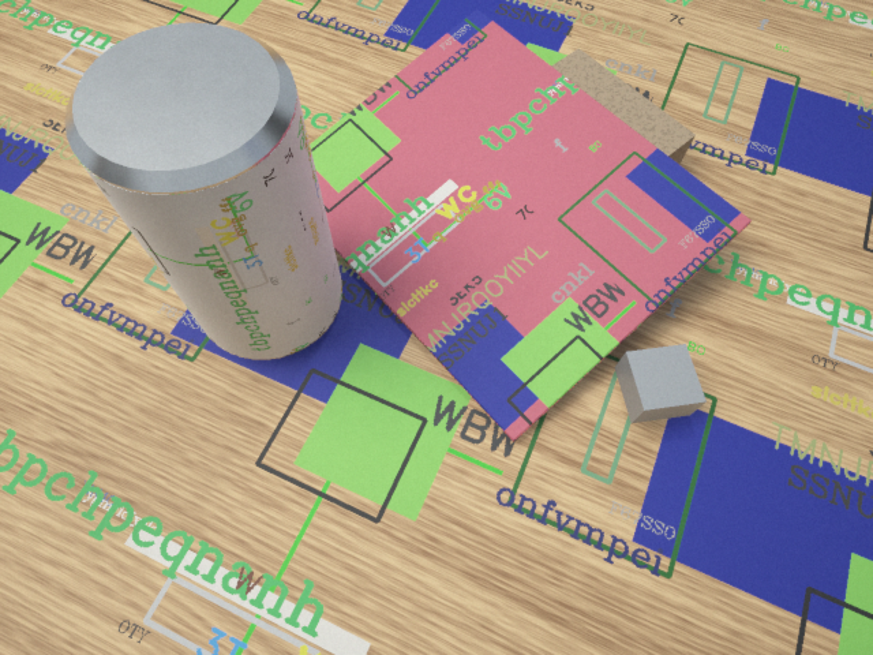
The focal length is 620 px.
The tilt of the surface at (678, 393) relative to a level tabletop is 0°.
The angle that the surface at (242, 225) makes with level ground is 90°.
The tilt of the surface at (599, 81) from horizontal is 0°.
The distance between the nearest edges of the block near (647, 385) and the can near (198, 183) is 13 cm.
